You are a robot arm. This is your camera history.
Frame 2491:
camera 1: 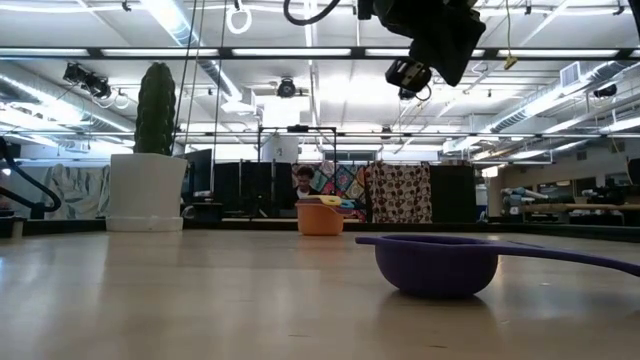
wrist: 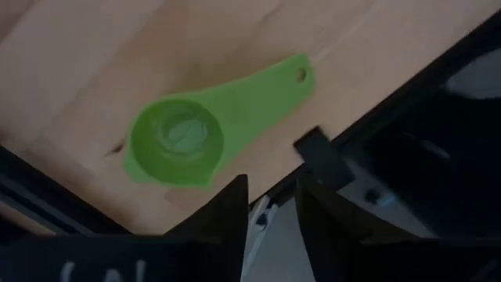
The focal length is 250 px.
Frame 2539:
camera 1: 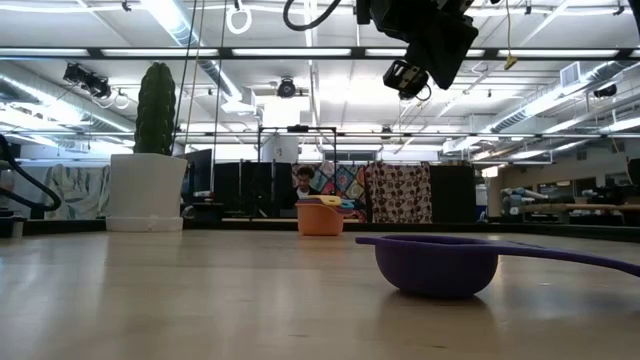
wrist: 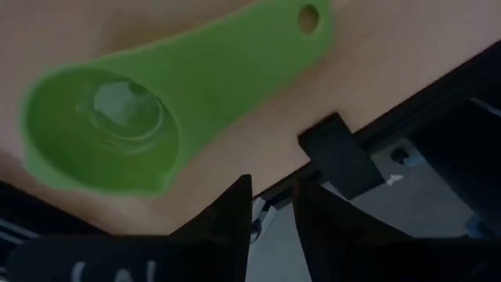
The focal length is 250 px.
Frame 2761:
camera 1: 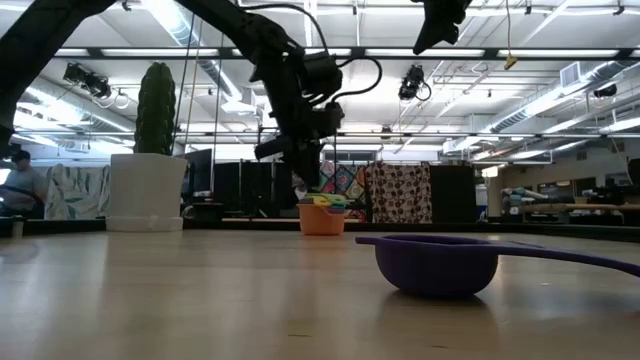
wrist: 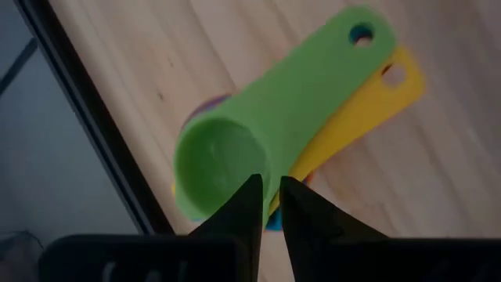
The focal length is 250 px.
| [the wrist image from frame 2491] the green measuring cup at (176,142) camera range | 0.19 m. |
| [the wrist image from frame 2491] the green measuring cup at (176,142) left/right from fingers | Left: 0.07 m. |
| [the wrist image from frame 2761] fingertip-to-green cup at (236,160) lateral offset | Left: 0.02 m. |
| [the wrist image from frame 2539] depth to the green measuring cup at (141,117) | 0.13 m. |
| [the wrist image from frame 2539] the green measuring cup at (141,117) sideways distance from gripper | Left: 0.07 m. |
